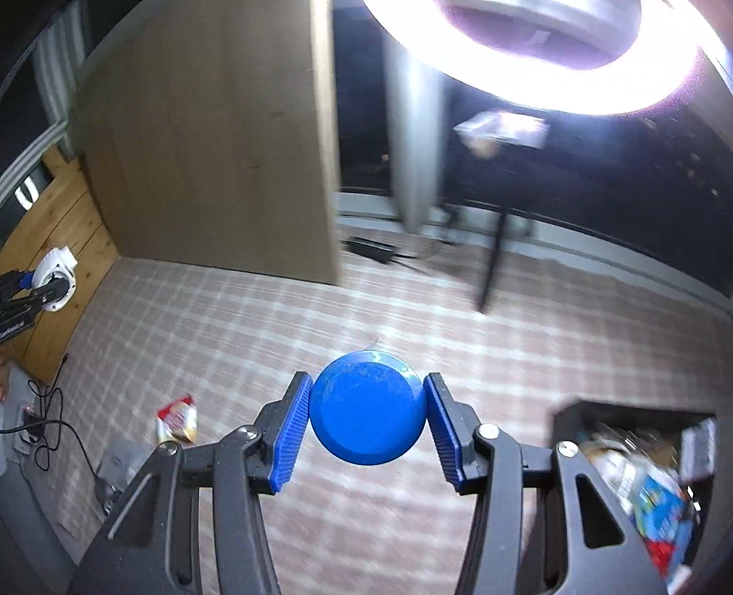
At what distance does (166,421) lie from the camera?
28.0cm

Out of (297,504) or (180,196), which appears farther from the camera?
(180,196)

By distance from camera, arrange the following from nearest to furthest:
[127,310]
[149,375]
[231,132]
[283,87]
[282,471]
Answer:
1. [282,471]
2. [283,87]
3. [231,132]
4. [149,375]
5. [127,310]

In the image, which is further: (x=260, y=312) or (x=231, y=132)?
(x=260, y=312)

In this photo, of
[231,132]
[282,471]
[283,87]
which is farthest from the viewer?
[231,132]

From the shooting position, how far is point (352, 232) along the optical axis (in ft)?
1.437

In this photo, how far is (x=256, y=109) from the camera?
9.30 inches

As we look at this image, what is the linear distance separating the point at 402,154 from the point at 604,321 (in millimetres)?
376

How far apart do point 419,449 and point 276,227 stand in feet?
1.037

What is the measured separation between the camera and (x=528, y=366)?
28.9 cm

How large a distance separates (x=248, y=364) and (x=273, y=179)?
228 mm

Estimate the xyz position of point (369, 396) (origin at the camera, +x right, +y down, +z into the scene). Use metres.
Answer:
(0.002, 0.034, 0.104)

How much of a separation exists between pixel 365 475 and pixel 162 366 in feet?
1.056

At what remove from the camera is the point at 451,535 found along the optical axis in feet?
0.646

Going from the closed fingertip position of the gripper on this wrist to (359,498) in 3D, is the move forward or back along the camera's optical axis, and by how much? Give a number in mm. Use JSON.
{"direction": "forward", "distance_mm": 101}

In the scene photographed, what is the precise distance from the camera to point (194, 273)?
0.432 m

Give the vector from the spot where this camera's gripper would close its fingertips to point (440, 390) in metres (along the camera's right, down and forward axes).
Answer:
(0.027, -0.005, -0.028)

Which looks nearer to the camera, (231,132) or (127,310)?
(231,132)

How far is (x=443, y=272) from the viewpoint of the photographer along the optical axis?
0.379m

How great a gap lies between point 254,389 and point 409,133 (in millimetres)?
361

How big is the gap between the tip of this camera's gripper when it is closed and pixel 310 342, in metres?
0.218

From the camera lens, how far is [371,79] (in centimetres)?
28.9

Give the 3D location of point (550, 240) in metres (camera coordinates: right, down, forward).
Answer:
(0.302, -0.107, 0.381)

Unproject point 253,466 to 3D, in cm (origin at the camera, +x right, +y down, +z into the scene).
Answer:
(-3.1, 4.4, 6.4)

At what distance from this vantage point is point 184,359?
336mm

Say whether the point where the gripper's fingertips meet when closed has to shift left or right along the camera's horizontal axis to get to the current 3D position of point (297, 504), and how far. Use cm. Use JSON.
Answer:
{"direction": "left", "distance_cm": 7.1}

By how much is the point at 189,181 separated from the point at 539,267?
53.7 cm
